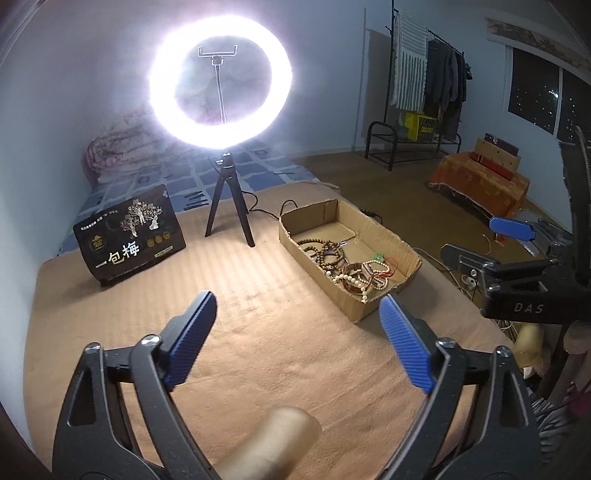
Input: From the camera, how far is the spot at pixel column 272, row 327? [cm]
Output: Roughly 33.6 centimeters.
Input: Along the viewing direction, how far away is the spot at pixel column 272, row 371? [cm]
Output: It's about 27.7 centimeters away.
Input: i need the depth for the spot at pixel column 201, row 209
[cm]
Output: About 60.8 centimeters.
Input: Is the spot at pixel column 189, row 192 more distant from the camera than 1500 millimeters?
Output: No
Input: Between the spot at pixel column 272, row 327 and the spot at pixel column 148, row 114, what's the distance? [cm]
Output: Best guess: 109.1 centimeters.
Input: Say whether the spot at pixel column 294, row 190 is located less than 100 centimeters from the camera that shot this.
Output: Yes
